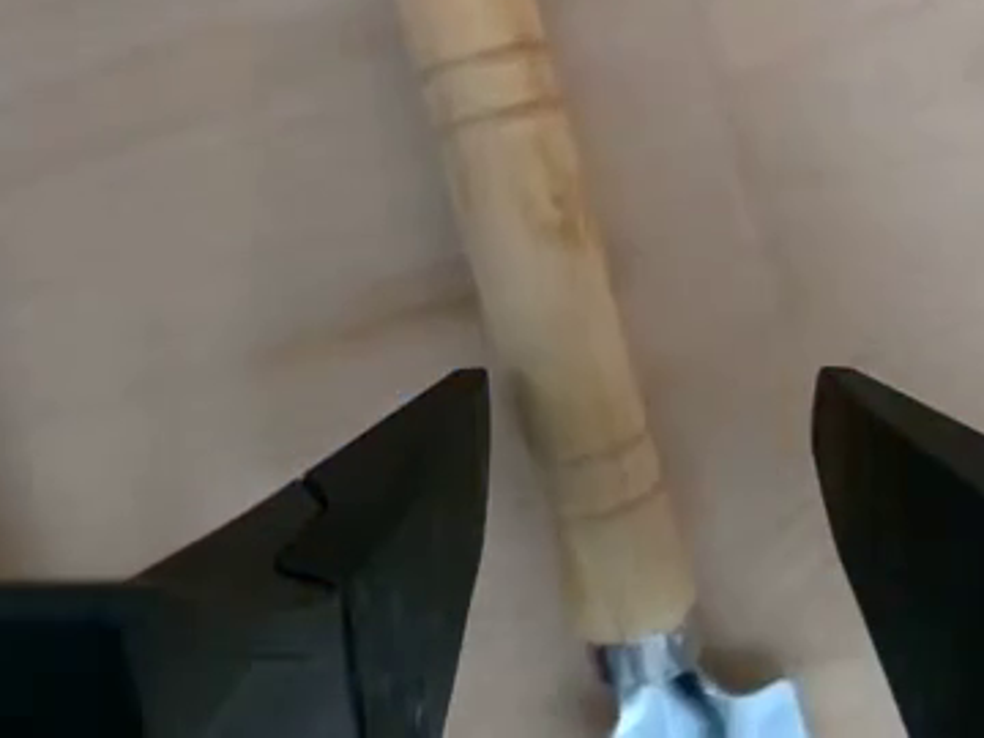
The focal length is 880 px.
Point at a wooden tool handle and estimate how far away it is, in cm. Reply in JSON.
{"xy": [468, 9], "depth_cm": 11.3}
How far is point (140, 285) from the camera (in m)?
0.132
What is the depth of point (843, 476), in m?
0.095
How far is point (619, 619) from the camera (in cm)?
11.5
